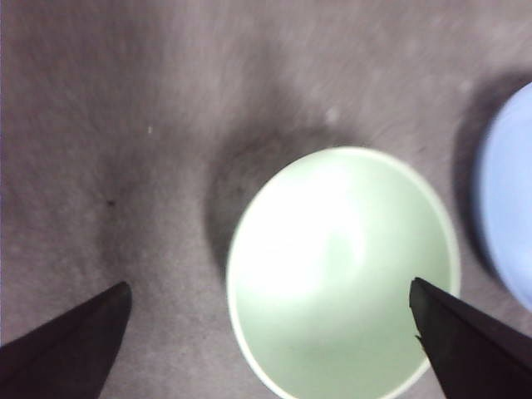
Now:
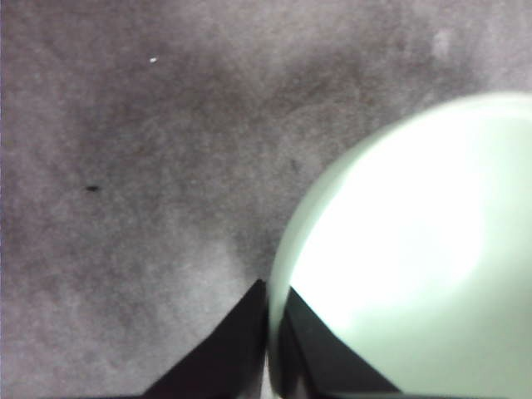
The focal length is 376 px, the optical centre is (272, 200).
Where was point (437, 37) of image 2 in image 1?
[328, 112]
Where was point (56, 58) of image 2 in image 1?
[96, 129]
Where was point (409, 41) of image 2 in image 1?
[309, 116]
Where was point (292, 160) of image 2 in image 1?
[238, 188]
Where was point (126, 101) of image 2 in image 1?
[134, 152]
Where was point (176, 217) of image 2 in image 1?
[162, 222]
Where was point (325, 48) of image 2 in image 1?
[254, 121]
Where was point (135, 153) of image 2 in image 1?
[138, 182]
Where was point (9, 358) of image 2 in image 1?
[49, 313]
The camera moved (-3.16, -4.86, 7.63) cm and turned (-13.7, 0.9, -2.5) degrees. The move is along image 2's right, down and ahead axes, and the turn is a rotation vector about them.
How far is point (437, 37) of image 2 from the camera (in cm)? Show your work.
Same point in image 1: (328, 112)
Lens distortion: small
Corrected for the turn = (328, 112) rotated by (13.7, -0.9, 2.5) degrees = (333, 13)
Shift in x = 333 - 437 = -104 px
Pixels from centre = 333 - 272 = 61 px
Depth = (focal length * move right - pixels from centre * move ahead) / shift = (376 * (-3.16) - 61 * 7.63) / (-104) = (-1188.16 - 465.43) / (-104) = -1653.59 / (-104) = 15.9 cm
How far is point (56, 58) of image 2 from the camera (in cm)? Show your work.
Same point in image 1: (96, 129)
Lens distortion: small
Corrected for the turn = (96, 129) rotated by (13.7, -0.9, 2.5) degrees = (80, 20)
Shift in y = 20 - 58 = -38 px
Pixels from centre = 20 - 200 = -180 px
Depth = (focal length * move down - pixels from centre * move ahead) / shift = (376 * (-4.86) - (-180) * 7.63) / (-38) = (-1827.36 - (-1373.4)) / (-38) = -453.96 / (-38) = 11.9 cm
